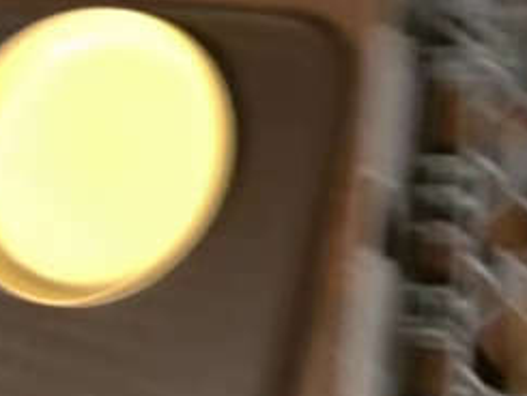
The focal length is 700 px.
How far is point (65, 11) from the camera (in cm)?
46.6
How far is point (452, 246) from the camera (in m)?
0.350
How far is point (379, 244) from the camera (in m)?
0.296
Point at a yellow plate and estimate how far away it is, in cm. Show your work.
Position in the image: (89, 136)
Edges: (87, 9), (87, 304)
Span in the image = 304 - 9 = 295 px
Real span ≈ 18.7 cm
Distance from the camera = focal length · real span / span in the image = 700 · 18.7 / 295 = 44.4 cm
